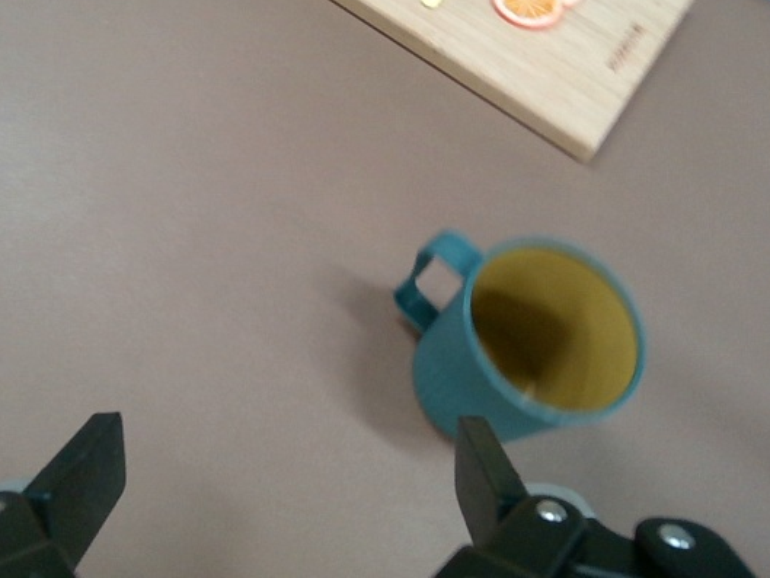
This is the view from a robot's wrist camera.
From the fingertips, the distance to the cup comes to 199 mm.
